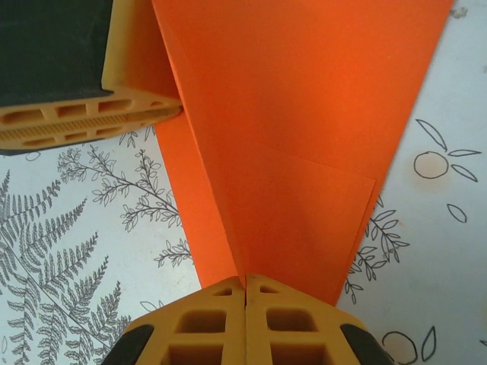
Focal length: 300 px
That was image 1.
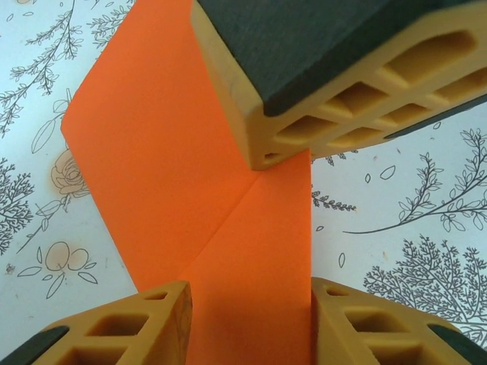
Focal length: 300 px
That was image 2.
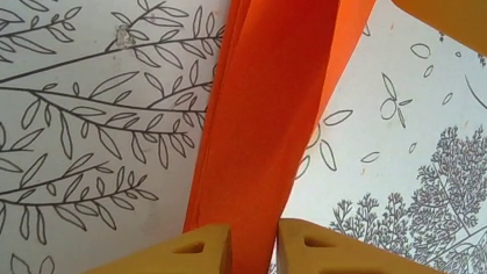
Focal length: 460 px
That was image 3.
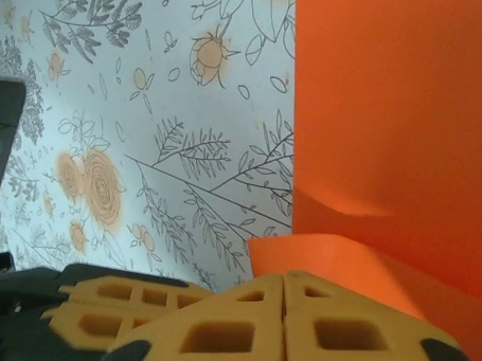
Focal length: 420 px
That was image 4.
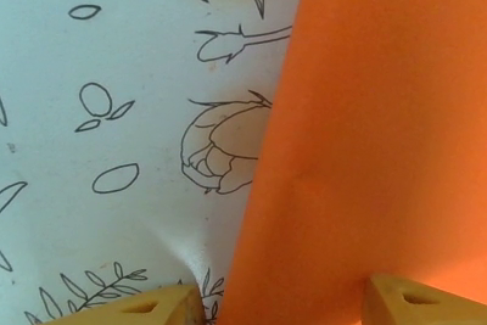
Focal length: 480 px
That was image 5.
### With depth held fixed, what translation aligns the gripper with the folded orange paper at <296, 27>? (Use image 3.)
Right 0.4 inches, up 1.4 inches.

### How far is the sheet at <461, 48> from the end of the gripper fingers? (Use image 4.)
2.6 inches.

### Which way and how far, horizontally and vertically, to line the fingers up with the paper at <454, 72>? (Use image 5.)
Right 1.2 inches, up 1.7 inches.

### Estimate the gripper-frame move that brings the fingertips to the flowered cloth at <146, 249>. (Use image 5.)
Left 0.9 inches, up 0.5 inches, back 0.1 inches.

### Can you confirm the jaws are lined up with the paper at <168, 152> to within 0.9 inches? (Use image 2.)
Nope.

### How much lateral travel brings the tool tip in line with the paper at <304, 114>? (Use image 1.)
Right 0.8 inches.

